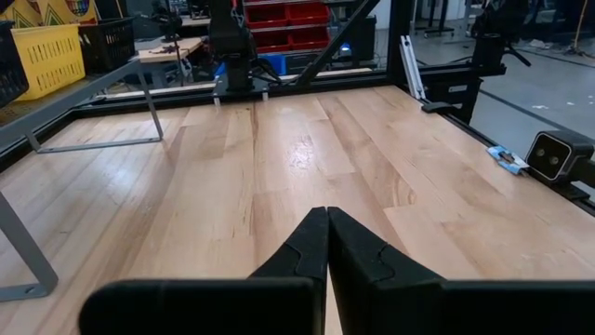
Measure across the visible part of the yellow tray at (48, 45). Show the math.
Real size ~ 6.1 cm
Opposite edges: (46, 27), (51, 91)
Size in pixels = sqrt((51 - 46)**2 + (91 - 27)**2) = 64 px
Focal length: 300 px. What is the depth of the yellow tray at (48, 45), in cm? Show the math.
Distance from the camera = focal length * real size / size in pixels = 300 * 6.1 / 64 = 28.6 cm
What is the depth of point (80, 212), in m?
0.356
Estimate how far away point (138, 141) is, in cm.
52.2
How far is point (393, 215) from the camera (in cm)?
31.5
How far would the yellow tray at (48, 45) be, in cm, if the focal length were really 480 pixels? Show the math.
Distance from the camera = focal length * real size / size in pixels = 480 * 6.1 / 64 = 45.8 cm
